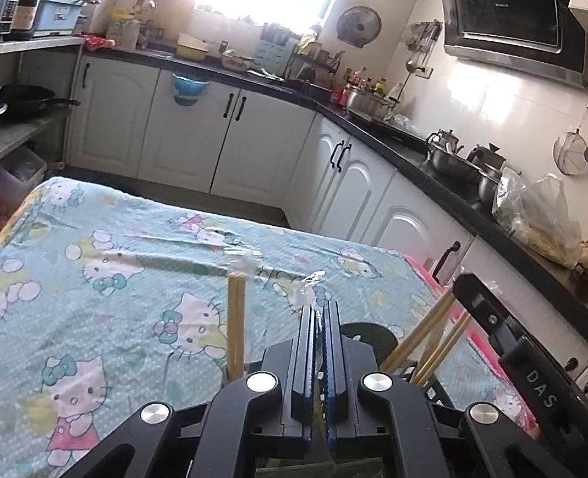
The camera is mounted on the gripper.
Measure the spot at pixel (x=137, y=85) to the spot at pixel (x=138, y=287), straight line. Use meters.
1.38 m.
What's the extra depth of the spot at pixel (x=262, y=184) beyond the spot at pixel (x=137, y=85) in meters?
0.46 m.
what is distance of the spot at pixel (x=263, y=164) to the camera
Use meters.
1.77 m.
Distance of the spot at pixel (x=201, y=195) from the lens in meters?
1.79 m.
What's the distance to the spot at pixel (x=263, y=386) from the camera position in meters?
0.08 m.
